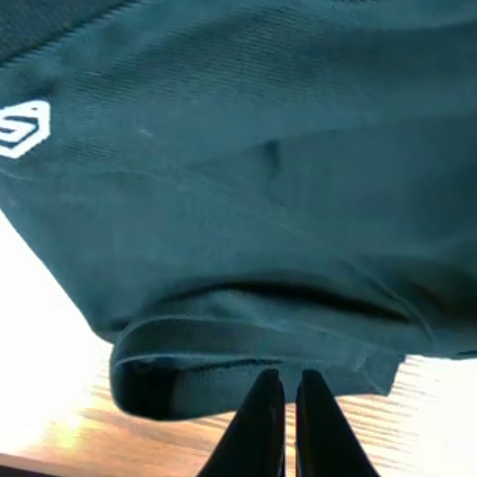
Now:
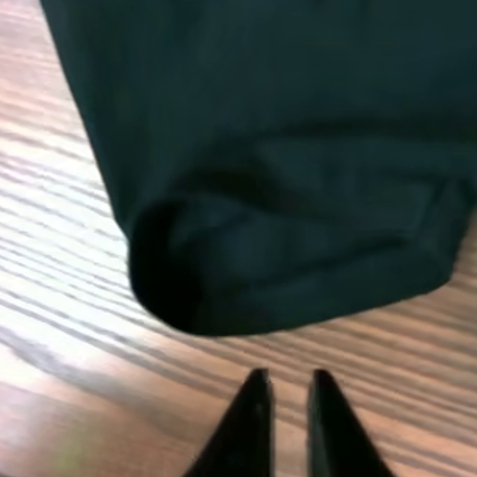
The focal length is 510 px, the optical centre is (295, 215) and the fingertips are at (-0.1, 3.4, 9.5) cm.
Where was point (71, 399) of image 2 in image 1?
[76, 421]
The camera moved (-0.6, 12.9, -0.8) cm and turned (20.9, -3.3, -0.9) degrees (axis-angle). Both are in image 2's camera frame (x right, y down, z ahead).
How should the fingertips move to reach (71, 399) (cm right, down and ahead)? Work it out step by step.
Same point in image 1: (76, 421)
Lens distortion: small
Without the rotation = (76, 421) rotated by (-20.9, 3.3, 0.9) degrees = (53, 674)
Disparity in y = 674 − 399 = 275 px
Pixels from centre = 674 − 215 = 459 px
Depth = (focal length × move down − pixels from centre × move ahead) / disparity = (510 × 12.9 − 459 × (-0.8)) / 275 = (6579 − (-367.2)) / 275 = 6946.2 / 275 = 25.3 cm
Right of the camera = (x − centre x) × depth / focal length = (71 − 295) × 25.3 / 510 = -11.1 cm
Down from the camera = (y − centre y) × depth / focal length = (399 − 215) × 25.3 / 510 = 9.1 cm
From the fingertips = (right, down, depth) − fingertips = (-11.1, 9.1, 25.3) − (-0.1, 3.4, 9.5) = (-11.0, 5.7, 15.8) cm
Between the fingers? no
